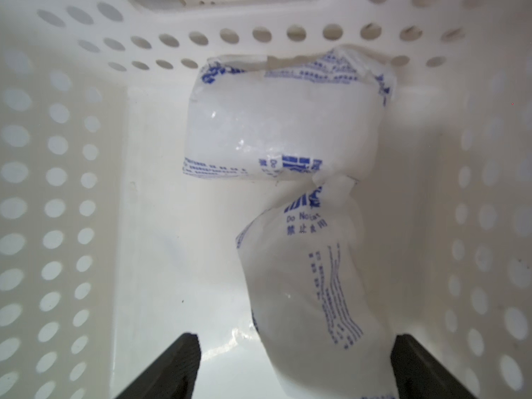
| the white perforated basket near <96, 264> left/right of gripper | Left |
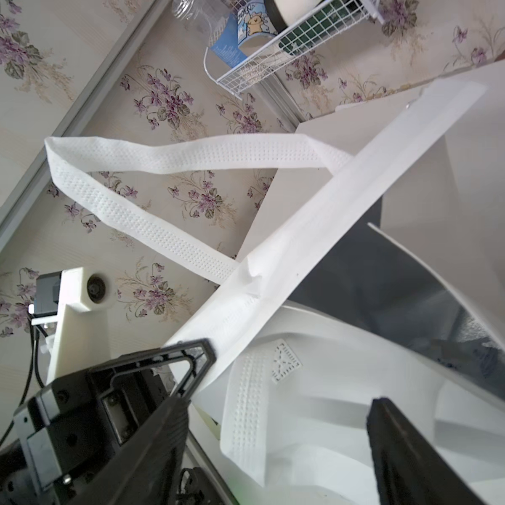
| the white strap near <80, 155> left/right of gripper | Left |
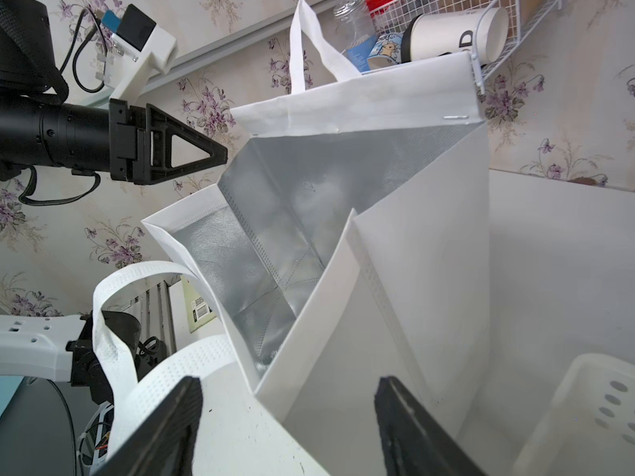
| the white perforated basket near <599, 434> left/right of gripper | Right |
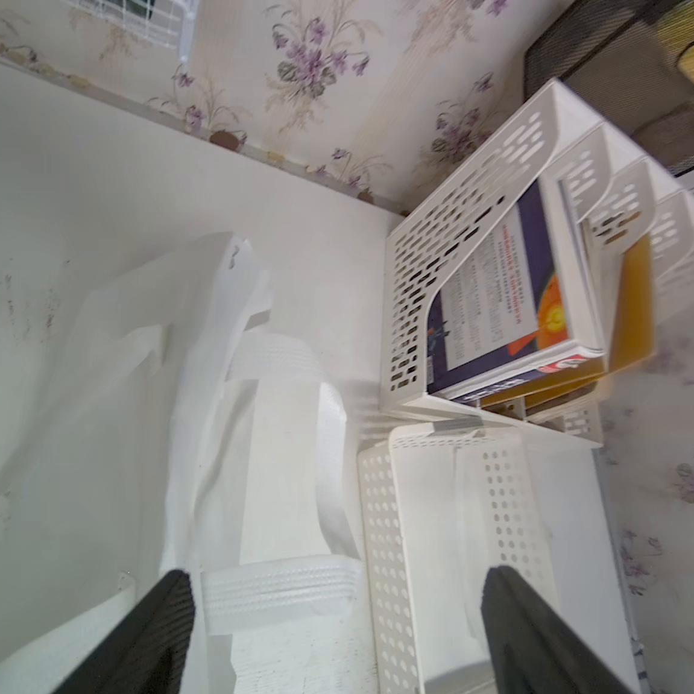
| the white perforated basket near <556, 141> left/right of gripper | Right |
